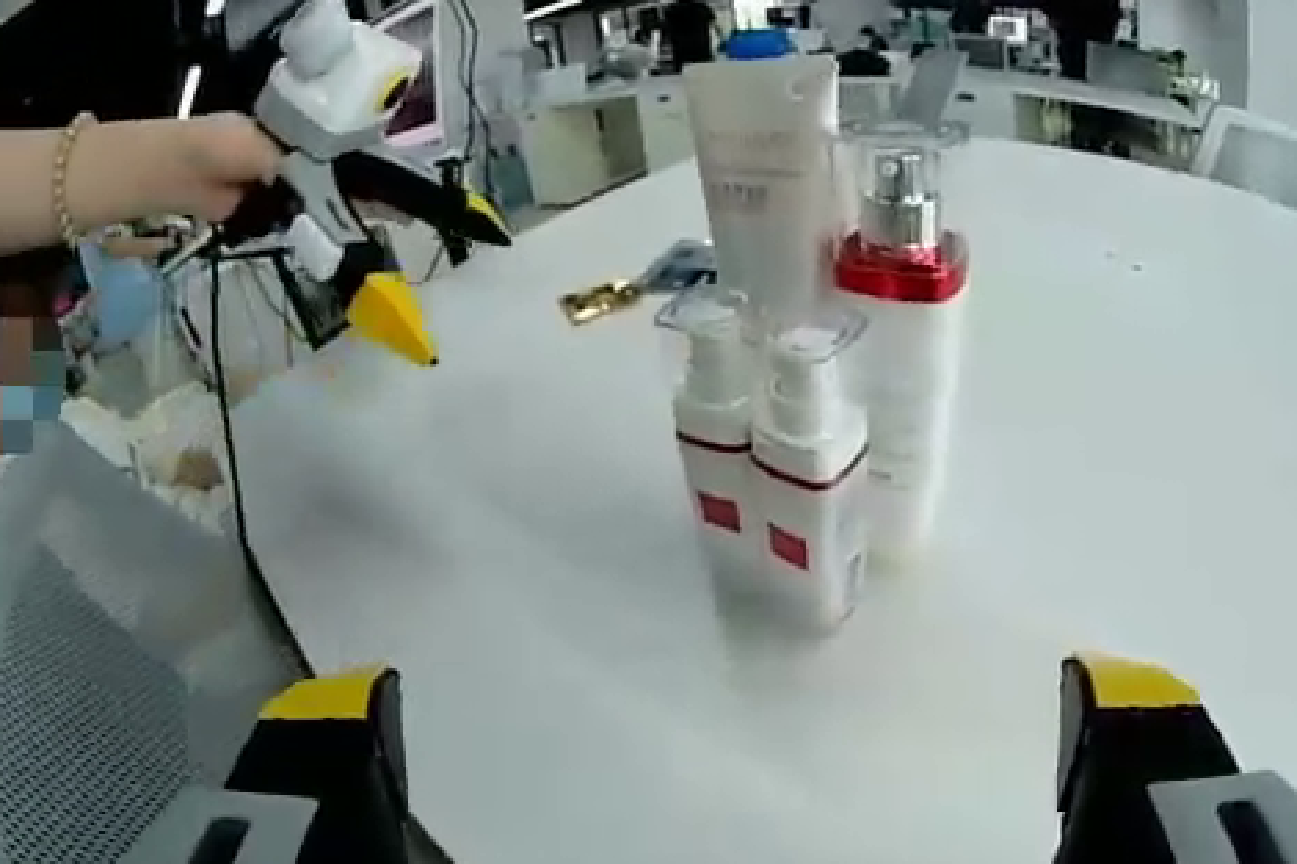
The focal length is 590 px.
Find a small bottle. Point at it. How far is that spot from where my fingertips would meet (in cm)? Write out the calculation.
Where the fingertips would meet: at (776, 655), depth: about 12.8 cm
Small bottle: at (807, 462), depth: about 15.5 cm
Forward = object depth - fingertip depth = 15.5 - 12.8 = 2.7 cm
Right of the fingertips: about 1.0 cm
Down from the fingertips: about -4.3 cm
Distance = sqrt(forward^2 + right^2 + down^2) = sqrt(2.7^2 + 1.0^2 + (-4.3)^2) = 5.2 cm
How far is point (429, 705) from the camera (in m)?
0.20
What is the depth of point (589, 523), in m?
0.27
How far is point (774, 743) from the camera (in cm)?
17.5
